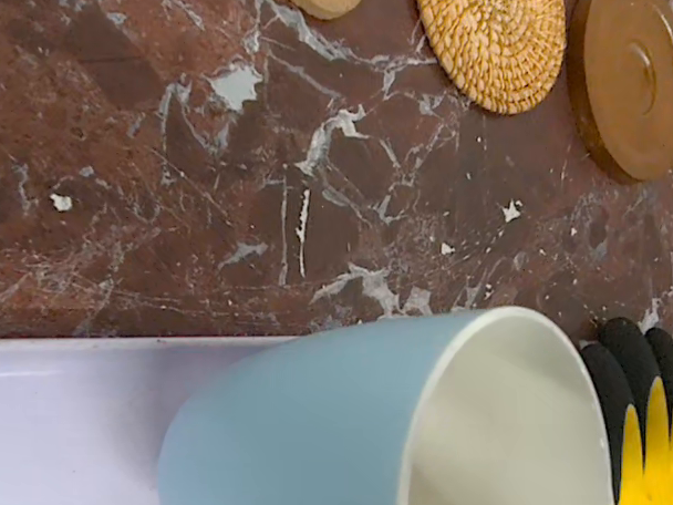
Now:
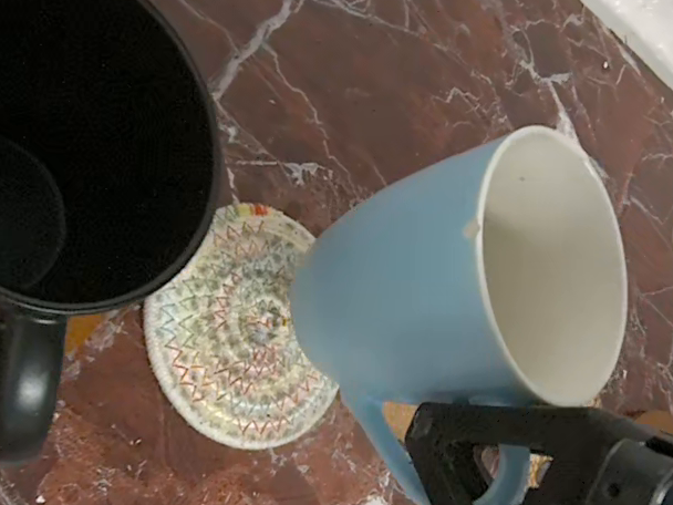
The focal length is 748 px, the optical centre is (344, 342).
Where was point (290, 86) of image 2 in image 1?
out of view
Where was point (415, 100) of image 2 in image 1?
out of view
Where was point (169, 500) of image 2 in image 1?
out of view
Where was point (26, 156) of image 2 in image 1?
out of view
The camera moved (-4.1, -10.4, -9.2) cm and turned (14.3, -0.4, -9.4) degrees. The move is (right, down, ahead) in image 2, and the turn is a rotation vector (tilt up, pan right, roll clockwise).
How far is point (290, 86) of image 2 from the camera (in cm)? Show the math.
Match in image 1: out of view, so can't triangulate
Depth ≈ 37.4 cm
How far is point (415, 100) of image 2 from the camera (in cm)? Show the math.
Match in image 1: out of view, so can't triangulate
Depth ≈ 42.9 cm
